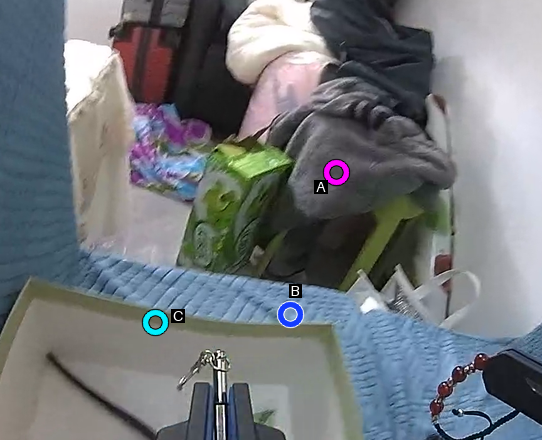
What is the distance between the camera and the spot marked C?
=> 26.1 cm.
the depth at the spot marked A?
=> 77.1 cm.
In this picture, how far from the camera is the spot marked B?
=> 43.2 cm.
